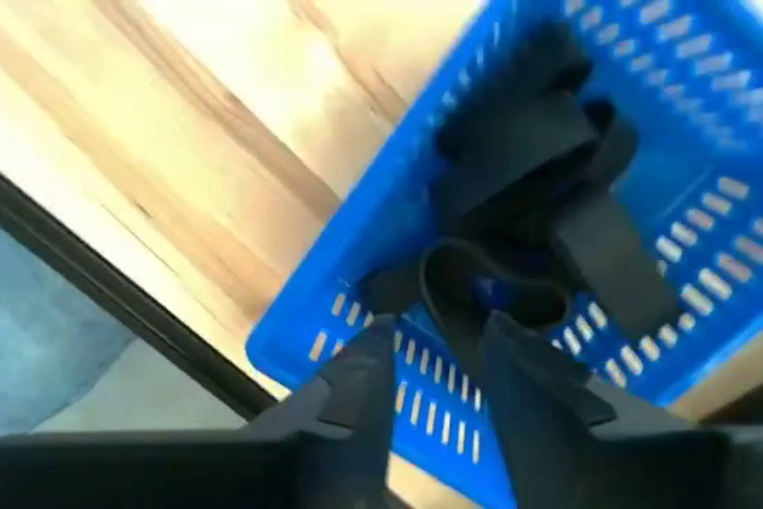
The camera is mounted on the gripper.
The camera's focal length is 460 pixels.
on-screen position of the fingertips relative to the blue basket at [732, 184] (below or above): below
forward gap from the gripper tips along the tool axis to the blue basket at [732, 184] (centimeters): 6
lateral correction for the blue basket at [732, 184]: right
